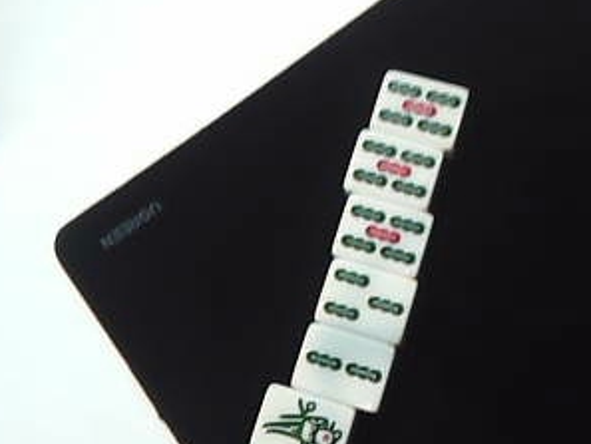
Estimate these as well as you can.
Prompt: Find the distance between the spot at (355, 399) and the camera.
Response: 425 millimetres

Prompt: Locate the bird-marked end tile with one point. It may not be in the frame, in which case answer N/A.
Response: (303, 431)

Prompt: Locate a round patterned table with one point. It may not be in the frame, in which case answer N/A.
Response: N/A

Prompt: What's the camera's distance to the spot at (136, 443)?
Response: 462 millimetres

